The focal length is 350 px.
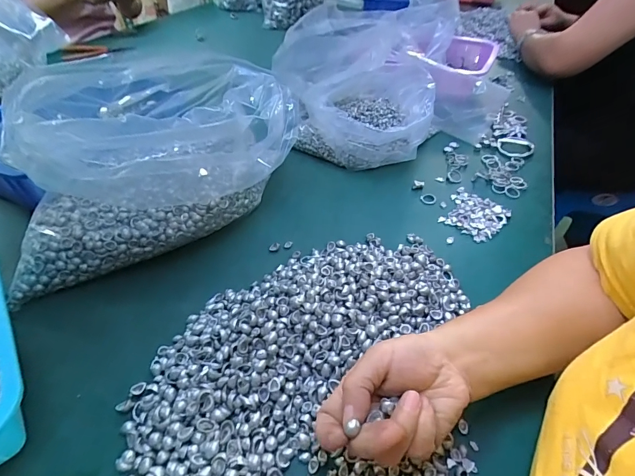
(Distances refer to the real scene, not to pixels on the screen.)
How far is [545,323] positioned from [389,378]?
138 mm

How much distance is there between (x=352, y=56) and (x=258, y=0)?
2.687 feet

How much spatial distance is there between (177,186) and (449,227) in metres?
0.344

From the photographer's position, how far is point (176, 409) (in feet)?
0.994

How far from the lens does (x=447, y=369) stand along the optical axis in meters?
0.259

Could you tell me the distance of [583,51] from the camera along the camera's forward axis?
0.643m

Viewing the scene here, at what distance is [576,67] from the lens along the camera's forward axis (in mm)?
649

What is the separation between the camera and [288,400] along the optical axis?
0.312m

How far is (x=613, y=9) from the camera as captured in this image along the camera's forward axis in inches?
23.77

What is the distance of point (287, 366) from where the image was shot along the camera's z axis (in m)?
0.325

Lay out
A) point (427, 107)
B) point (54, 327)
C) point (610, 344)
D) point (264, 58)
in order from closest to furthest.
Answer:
point (610, 344), point (54, 327), point (427, 107), point (264, 58)

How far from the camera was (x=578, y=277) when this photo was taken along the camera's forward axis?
0.297 meters

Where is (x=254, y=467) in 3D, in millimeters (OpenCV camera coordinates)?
(-47, 174, 281)

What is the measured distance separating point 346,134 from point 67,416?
0.445 metres

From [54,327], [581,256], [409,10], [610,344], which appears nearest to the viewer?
[610,344]

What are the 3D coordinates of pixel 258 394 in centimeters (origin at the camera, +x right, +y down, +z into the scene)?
(-4.9, 13.3, 31.4)

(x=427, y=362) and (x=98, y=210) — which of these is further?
(x=98, y=210)

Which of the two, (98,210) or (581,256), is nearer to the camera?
(581,256)

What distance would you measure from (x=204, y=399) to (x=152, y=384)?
0.056 m

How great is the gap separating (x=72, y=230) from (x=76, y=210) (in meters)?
0.029

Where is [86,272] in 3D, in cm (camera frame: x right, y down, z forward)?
(-25.3, 3.6, 41.0)

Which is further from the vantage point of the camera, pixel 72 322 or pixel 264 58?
pixel 264 58

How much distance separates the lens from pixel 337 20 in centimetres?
58.6
